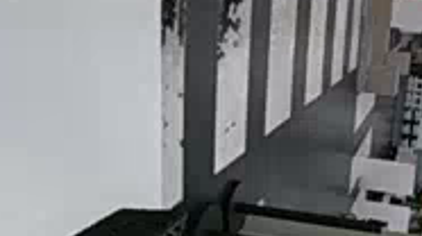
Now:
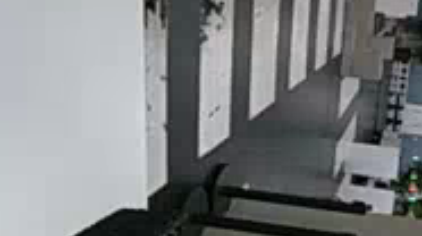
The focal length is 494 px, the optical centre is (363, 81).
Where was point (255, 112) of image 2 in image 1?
[270, 128]
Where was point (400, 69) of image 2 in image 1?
[416, 84]
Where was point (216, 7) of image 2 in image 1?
[233, 24]
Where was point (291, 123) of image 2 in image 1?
[306, 139]
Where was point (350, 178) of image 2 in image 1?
[365, 194]
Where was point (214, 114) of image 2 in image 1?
[230, 130]
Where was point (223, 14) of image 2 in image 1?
[240, 31]
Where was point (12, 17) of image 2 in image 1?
[26, 45]
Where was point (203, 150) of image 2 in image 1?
[218, 167]
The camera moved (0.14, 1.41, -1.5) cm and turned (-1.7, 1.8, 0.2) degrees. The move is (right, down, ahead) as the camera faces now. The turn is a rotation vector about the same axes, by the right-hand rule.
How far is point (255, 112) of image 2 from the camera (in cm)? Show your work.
In image 1: (270, 128)
Lens distortion: small
Corrected for the turn = (270, 128) rotated by (1.7, -1.8, -0.2) degrees = (254, 114)
Parallax in y = 114 − 112 = 2 px, too small to triangulate
Estimated depth ≈ 343.9 cm
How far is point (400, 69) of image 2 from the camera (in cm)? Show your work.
In image 1: (416, 84)
Lens distortion: small
Corrected for the turn = (416, 84) rotated by (1.7, -1.8, -0.2) degrees = (400, 69)
Parallax in x = 400 − 400 = 0 px, too small to triangulate
Estimated depth ≈ 1478.7 cm
